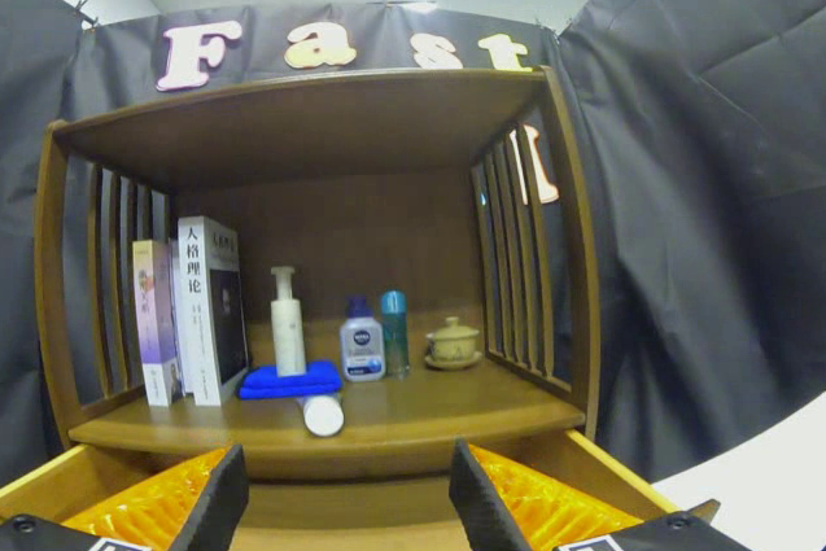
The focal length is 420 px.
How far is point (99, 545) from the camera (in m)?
0.06
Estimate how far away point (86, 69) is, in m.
1.01
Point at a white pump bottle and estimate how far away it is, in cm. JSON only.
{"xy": [287, 320], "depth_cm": 59.6}
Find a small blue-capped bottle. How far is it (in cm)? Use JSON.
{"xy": [362, 346], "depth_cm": 59.3}
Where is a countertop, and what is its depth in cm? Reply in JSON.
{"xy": [410, 411], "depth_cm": 43.9}
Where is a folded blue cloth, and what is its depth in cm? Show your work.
Position in the image: (289, 381)
Edge pixels: (240, 386), (340, 376)
Size in pixels = √((340 − 240)² + (386 − 376)²) = 100 px
Physical size ≈ 13.2 cm
Depth = focal length × physical size / size in pixels = 420 × 13.2 / 100 = 55.4 cm
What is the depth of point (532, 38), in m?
1.24
